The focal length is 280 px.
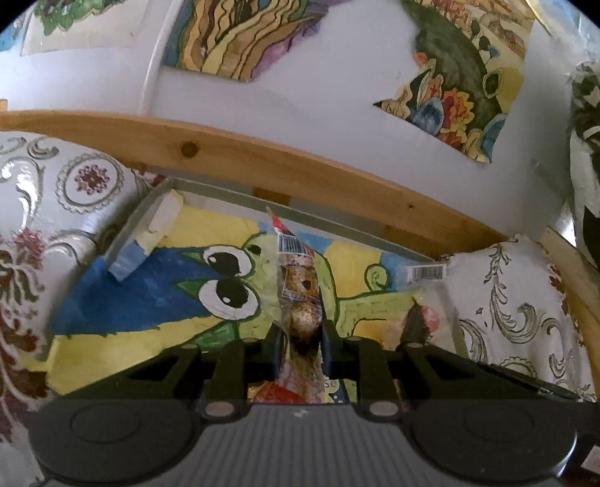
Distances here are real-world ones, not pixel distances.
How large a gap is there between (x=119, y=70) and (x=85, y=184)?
0.202 metres

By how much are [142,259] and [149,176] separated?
0.113m

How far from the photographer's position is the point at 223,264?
269 mm

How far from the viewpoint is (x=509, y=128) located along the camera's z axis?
0.365 meters

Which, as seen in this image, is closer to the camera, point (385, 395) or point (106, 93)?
point (385, 395)

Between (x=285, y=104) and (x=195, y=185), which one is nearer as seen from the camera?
(x=195, y=185)

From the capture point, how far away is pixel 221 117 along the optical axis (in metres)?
0.332

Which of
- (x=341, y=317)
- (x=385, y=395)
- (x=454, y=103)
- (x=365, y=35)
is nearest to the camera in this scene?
(x=385, y=395)

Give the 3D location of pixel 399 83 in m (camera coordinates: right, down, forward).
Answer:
(0.139, -0.228, 0.330)

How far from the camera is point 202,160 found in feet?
0.965

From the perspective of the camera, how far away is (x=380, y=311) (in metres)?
0.291

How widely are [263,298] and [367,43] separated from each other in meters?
0.348

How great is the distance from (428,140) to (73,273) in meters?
0.467

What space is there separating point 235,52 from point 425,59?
26.3 cm

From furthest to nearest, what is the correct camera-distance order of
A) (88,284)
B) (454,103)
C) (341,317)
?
(454,103)
(341,317)
(88,284)

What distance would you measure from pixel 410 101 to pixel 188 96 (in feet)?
1.004

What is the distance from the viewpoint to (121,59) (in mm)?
260

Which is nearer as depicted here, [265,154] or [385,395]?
[385,395]

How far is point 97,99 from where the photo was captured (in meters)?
0.280

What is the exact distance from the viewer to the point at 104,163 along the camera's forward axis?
0.743 feet

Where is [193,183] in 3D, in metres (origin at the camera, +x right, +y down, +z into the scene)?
(-0.121, -0.069, 0.295)

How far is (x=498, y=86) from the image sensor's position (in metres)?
0.324

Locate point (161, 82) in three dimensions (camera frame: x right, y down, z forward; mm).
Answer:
(-183, -217, 292)
